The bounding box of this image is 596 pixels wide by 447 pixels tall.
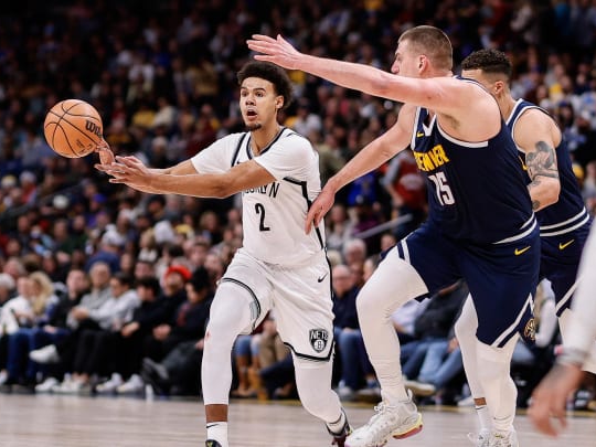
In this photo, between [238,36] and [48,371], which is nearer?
[48,371]

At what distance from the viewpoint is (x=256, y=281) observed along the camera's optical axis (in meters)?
6.32

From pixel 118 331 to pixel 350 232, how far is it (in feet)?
10.5

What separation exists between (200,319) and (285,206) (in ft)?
20.5

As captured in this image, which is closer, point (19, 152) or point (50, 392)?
point (50, 392)

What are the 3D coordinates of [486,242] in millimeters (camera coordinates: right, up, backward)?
(1029, -103, -5911)

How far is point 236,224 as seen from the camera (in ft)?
48.4

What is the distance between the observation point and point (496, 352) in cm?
583

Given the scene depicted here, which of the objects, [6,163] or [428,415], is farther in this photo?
[6,163]

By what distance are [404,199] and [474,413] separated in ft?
14.9

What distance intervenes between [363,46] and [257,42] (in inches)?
512

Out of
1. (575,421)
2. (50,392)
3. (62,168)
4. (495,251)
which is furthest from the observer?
(62,168)

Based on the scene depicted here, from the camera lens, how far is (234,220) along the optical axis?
1499 cm

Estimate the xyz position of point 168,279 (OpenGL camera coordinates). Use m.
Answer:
(-1.59, -0.69, -13.27)

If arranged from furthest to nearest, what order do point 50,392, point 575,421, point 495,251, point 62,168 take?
1. point 62,168
2. point 50,392
3. point 575,421
4. point 495,251

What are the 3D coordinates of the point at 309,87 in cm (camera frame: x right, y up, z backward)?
(19, 226, -1801)

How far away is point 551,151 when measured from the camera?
20.5ft

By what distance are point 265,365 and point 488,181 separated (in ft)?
22.3

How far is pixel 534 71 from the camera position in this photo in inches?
591

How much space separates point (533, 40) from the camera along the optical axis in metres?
16.4

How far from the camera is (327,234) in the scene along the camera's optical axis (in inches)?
560

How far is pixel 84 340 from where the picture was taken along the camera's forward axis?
13750 millimetres

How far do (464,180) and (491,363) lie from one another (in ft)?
3.31
